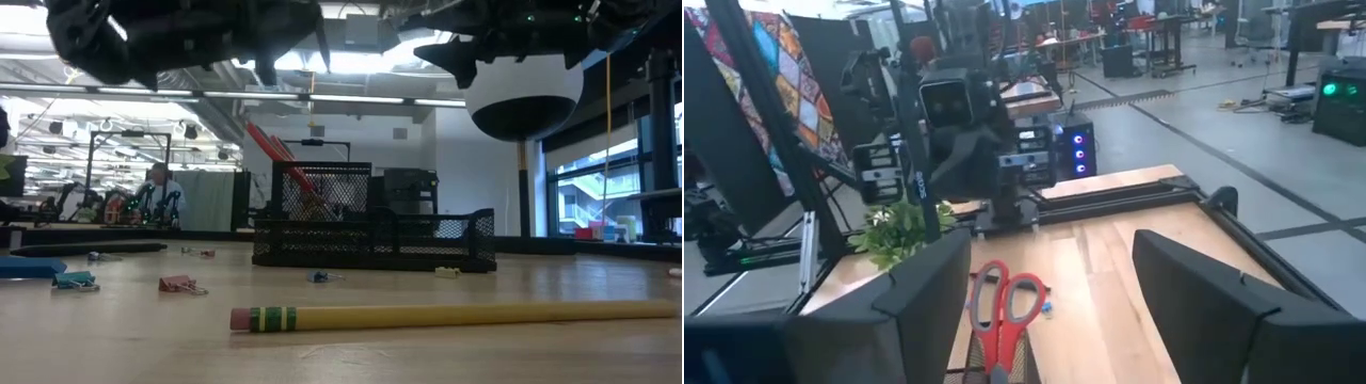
Relative to where the gripper currently aims, the scissors at (1003,304) lies 3 centimeters to the left and 17 centimeters down.
